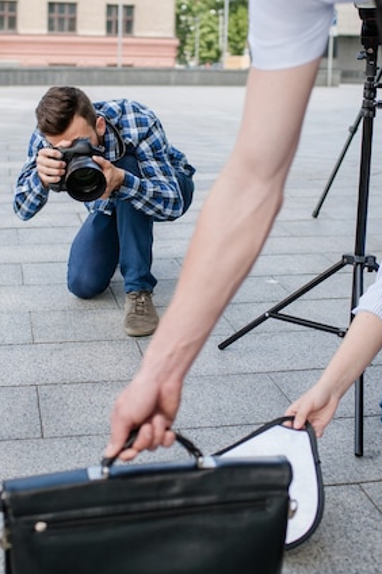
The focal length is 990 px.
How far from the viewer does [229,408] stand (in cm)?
312

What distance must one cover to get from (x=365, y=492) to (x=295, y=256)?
2734 mm

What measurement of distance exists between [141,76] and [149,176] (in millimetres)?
23641

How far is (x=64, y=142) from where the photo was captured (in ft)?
12.2

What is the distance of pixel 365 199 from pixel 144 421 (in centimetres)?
159

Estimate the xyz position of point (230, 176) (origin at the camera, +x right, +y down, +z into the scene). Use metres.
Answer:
(0.07, -0.20, 1.83)

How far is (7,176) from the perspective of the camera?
7994 mm

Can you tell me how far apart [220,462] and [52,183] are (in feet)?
7.18

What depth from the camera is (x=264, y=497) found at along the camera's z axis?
5.73 feet

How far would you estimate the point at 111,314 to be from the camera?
4.12 metres

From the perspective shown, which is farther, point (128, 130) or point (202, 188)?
point (202, 188)

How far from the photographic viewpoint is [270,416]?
3054 millimetres

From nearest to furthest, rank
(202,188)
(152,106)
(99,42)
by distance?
(202,188), (152,106), (99,42)

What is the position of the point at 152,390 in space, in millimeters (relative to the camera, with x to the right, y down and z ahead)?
(-68, 182, 1750)

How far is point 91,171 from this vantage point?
3.64m

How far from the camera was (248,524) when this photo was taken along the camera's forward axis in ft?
5.70

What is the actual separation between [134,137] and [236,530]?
2548 mm

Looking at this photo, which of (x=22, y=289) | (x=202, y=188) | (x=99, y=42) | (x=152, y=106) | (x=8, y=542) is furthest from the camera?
(x=99, y=42)

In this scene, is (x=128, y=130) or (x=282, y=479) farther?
(x=128, y=130)

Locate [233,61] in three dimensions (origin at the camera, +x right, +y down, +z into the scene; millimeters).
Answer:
(2153, -11377, 49488)

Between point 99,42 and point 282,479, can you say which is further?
point 99,42

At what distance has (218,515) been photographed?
1719 mm

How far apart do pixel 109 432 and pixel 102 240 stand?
4.77 feet
